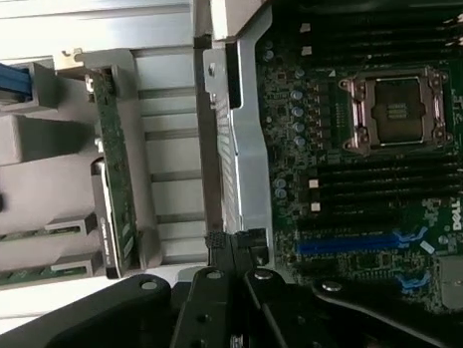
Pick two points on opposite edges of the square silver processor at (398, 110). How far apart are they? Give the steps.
Physical size: about 8.5 cm
Endpoints: (352, 114), (443, 107)
Apparent size = sqrt((443 - 352)^2 + (114 - 107)^2) = 91 px
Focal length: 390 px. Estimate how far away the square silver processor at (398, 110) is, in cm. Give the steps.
Depth = focal length * physical size / apparent size = 390 * 8.5 / 91 = 36.4 cm
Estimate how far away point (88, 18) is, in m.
0.37
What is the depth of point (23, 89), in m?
0.32
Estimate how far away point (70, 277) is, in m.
0.35
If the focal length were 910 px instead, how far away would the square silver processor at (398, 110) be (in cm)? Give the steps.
Depth = focal length * physical size / apparent size = 910 * 8.5 / 91 = 85.0 cm
